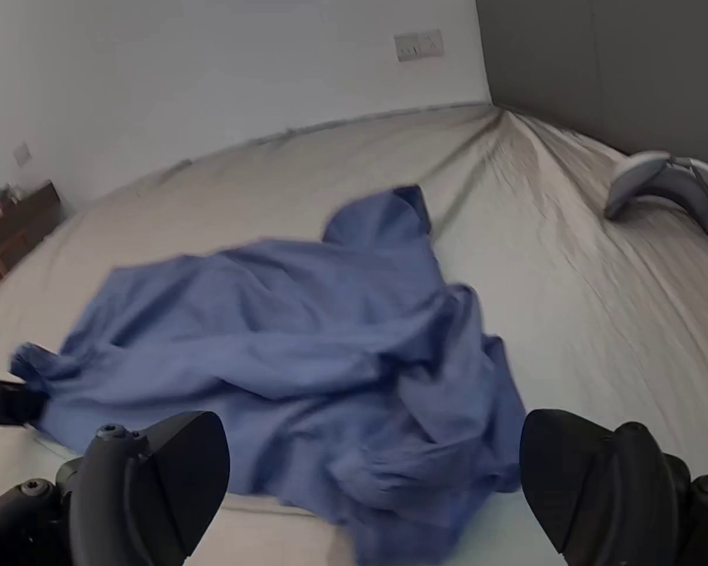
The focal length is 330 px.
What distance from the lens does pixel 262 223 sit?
1.745 ft

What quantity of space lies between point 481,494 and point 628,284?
0.235 m

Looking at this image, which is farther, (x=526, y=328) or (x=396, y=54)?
(x=396, y=54)

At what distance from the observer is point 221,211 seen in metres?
0.639

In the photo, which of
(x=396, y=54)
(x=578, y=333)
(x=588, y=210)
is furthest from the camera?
(x=396, y=54)

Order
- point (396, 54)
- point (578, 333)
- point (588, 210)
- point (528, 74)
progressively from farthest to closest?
1. point (396, 54)
2. point (528, 74)
3. point (588, 210)
4. point (578, 333)

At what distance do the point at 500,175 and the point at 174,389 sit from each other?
51.9 cm

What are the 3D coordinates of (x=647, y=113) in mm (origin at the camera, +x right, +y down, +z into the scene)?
(455, -260, 333)

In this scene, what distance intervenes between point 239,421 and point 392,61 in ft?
4.157

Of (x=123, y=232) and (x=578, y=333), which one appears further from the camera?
(x=123, y=232)

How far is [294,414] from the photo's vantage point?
0.651 ft

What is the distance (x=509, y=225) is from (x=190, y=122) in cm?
137.0

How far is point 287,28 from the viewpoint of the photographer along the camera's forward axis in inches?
38.72

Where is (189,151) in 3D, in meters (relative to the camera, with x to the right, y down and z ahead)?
(-0.736, -0.570, 1.283)

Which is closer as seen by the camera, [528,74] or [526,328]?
[526,328]

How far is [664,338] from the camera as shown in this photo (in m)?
0.183

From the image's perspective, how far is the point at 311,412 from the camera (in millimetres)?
199

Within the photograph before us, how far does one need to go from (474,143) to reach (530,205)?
12.47 inches

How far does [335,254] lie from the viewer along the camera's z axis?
34.1 centimetres

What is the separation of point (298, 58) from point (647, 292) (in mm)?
1290

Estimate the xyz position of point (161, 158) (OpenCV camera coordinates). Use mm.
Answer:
(-895, -555, 1298)

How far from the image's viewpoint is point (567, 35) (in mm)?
457

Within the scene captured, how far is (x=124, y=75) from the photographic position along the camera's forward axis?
1.045m
